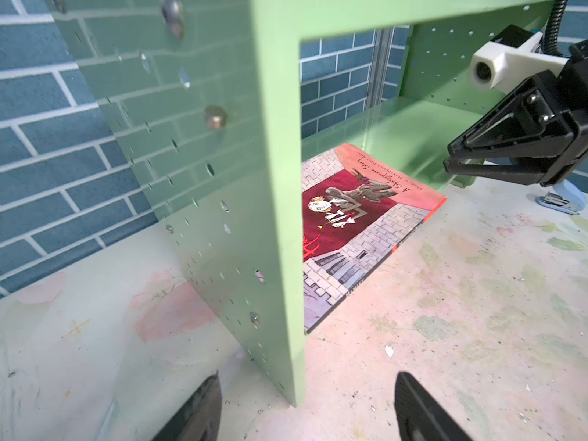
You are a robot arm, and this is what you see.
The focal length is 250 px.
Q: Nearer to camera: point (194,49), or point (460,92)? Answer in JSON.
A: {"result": "point (194,49)"}
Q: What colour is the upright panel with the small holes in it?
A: Light green
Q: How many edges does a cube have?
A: Twelve edges
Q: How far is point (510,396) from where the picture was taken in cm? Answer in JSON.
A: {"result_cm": 22.5}
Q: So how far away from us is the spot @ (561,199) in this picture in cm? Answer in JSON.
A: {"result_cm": 42.8}
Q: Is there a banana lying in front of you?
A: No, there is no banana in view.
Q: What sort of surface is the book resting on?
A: A pale tabletop with faded leaf-like patterns
